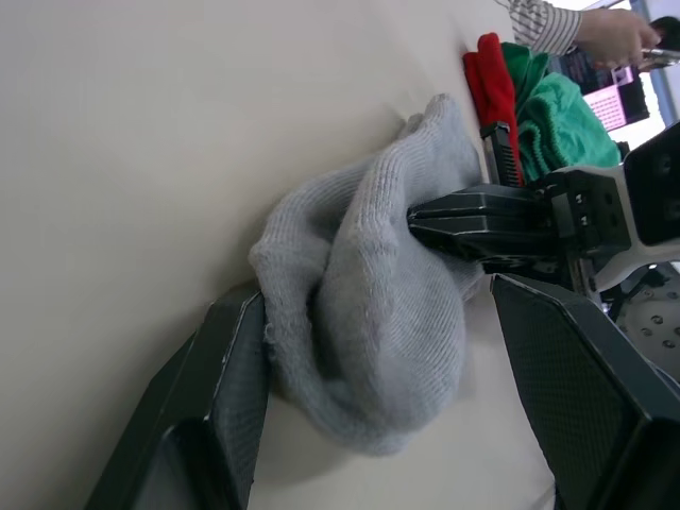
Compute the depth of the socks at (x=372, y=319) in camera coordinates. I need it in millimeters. 82 mm
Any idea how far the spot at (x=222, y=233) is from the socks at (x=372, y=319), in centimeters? 3.7 cm
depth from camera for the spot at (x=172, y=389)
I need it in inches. 2.4 in
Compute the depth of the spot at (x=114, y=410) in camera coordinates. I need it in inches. 2.8 in
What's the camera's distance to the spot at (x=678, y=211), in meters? 0.162 m
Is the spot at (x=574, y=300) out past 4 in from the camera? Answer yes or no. No
